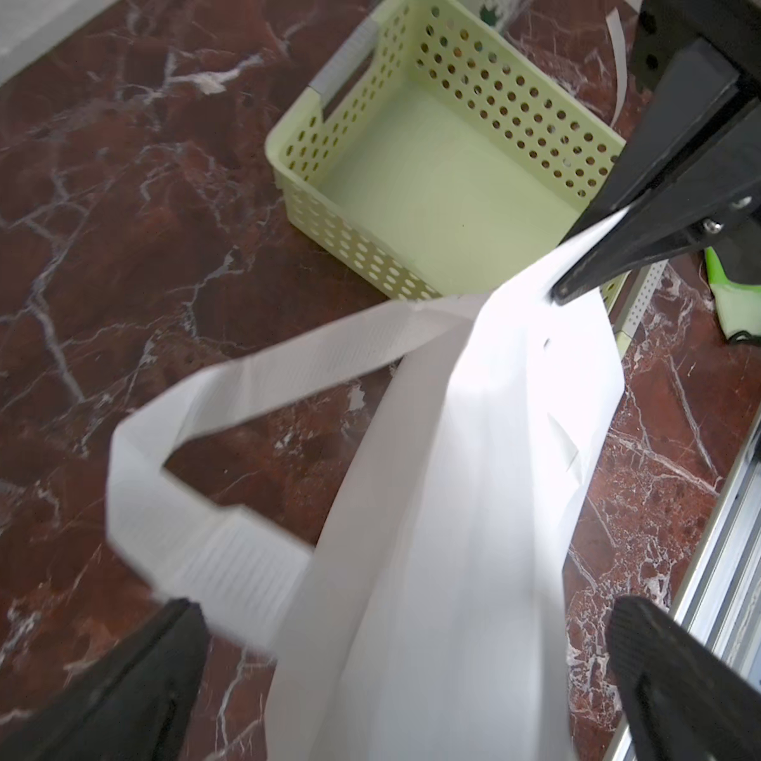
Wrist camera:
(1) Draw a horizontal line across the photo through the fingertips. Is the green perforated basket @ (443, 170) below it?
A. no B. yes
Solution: A. no
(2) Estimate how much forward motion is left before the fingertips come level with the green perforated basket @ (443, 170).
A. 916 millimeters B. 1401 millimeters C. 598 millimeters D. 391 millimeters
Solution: D. 391 millimeters
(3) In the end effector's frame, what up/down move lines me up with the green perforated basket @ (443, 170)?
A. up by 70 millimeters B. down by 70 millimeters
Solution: A. up by 70 millimeters
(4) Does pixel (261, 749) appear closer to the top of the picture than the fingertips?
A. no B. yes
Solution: A. no
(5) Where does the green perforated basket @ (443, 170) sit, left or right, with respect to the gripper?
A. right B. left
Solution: A. right
